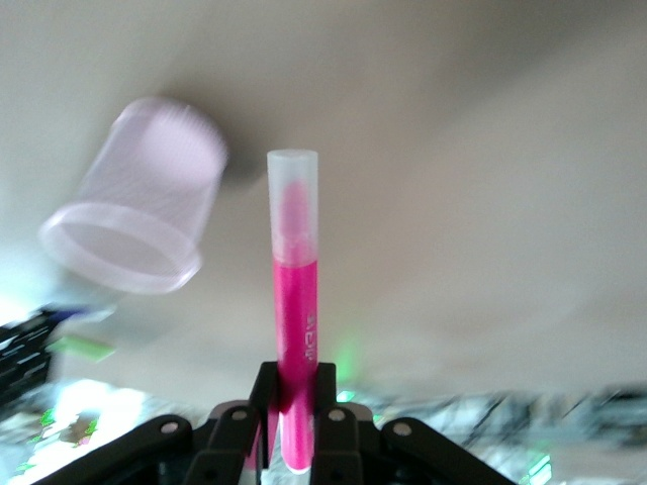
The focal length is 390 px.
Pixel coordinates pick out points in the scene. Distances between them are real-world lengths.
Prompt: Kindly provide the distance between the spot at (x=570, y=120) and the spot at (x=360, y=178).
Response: 141 mm

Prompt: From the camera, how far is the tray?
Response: I don't see any tray in this image.

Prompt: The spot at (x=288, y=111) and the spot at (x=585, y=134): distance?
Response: 189 mm

